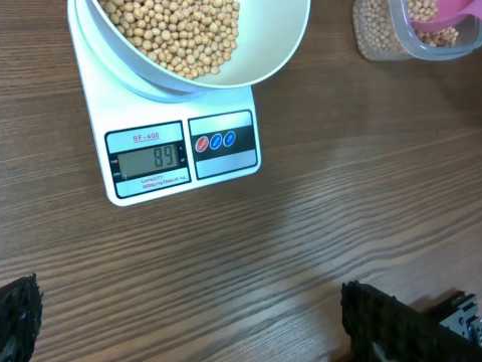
Is the gap between the fingertips and the scale located at [177, 139] smaller than 8 centimetres? Answer in JSON.
Answer: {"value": false}
Tell me if the display located at [153, 160] is further right than the fingers. Answer in JSON.
Answer: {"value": false}
How far across, left or right, is the container located at [390, 41] from the jaws, in cm? Answer in JSON. Count right as positive.
Answer: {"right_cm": 20.9}
Given the wrist camera frame, should the end effector be moved up or down to point directly at the container located at [390, 41]? Answer in JSON.
Answer: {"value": "up"}
How much farther forward along the tool axis is the container located at [390, 41] than the fingertips, in cm? Answer in JSON.
Answer: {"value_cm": 31.7}
